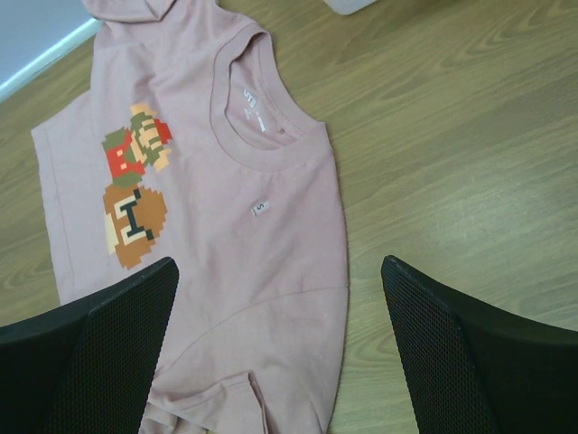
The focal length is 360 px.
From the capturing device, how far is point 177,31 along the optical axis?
451 mm

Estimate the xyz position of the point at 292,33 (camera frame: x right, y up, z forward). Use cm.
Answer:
(0.1, 20.0, 38.2)

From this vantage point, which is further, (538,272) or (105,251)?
(105,251)

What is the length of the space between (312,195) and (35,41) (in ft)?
1.73

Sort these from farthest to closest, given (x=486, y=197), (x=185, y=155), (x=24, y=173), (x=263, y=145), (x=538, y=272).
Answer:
(x=24, y=173) → (x=185, y=155) → (x=263, y=145) → (x=486, y=197) → (x=538, y=272)

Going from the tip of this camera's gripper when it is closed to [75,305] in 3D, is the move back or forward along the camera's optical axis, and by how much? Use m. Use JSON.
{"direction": "back", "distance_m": 0.052}

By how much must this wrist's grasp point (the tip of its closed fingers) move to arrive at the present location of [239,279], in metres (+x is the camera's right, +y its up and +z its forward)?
(-0.046, -0.042, 0.210)

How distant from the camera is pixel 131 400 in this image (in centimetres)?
10.8

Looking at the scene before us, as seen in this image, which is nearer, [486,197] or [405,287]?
[405,287]

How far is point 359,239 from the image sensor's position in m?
0.32

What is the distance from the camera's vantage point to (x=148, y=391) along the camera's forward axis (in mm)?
120

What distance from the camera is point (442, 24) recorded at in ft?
1.05

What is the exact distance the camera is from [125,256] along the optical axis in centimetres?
42.3

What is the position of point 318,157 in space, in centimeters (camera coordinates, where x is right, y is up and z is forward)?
(2.6, 5.9, 34.2)

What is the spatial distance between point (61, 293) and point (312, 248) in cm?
35.0

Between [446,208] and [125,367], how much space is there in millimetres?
266

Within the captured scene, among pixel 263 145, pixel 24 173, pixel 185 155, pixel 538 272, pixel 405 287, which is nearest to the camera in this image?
pixel 405 287

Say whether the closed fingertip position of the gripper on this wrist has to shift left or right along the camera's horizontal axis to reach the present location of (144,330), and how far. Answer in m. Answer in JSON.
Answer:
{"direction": "left", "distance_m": 0.043}

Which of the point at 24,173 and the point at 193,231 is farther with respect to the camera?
the point at 24,173

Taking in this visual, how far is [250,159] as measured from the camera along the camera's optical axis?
37.6cm

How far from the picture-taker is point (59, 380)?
0.08 meters

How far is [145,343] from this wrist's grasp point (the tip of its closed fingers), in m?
0.06

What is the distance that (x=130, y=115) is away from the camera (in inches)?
18.07

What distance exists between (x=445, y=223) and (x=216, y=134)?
258 millimetres

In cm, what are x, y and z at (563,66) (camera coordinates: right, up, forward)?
(21.5, 12.1, 27.7)

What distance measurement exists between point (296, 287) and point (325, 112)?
173 millimetres

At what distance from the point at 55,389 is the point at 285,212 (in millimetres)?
282
